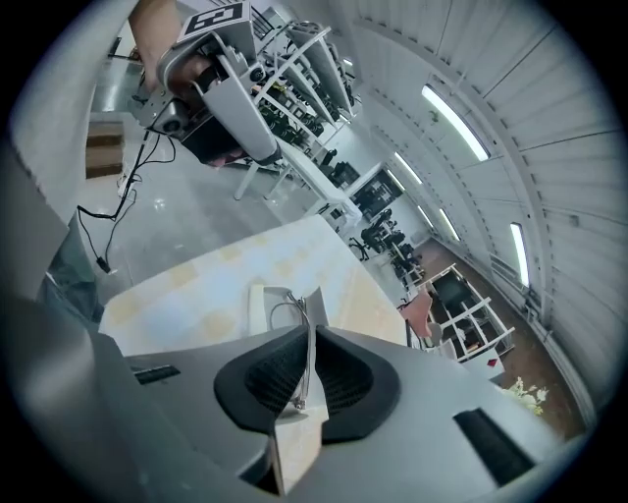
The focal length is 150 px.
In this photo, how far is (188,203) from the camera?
102.6 centimetres

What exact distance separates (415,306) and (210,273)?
269.1 cm

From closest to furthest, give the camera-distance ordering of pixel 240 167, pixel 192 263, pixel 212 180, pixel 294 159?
pixel 192 263 < pixel 294 159 < pixel 212 180 < pixel 240 167

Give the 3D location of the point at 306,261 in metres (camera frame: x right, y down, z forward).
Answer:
(-0.017, 0.024, 0.320)

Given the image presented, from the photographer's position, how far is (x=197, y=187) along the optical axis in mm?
1180

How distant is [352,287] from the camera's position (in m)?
0.403

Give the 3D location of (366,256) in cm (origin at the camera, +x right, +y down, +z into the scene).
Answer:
(120.4, 14.1, 329.6)

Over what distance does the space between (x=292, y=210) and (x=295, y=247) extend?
6.863ft

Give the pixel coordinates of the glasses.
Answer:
(291, 312)

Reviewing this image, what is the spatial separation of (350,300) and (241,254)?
27.4 centimetres

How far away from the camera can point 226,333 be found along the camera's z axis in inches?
5.14

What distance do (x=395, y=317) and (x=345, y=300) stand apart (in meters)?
0.325

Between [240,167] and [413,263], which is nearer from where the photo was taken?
[240,167]

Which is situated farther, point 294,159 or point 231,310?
point 294,159

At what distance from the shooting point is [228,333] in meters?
0.132

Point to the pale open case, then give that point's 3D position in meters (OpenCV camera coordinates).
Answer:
(258,307), at (-0.068, 0.068, 0.167)

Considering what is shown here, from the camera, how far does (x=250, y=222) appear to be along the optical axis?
1.473 m

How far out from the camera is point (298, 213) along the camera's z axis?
7.773 feet

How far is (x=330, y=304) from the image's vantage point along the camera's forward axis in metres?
0.291
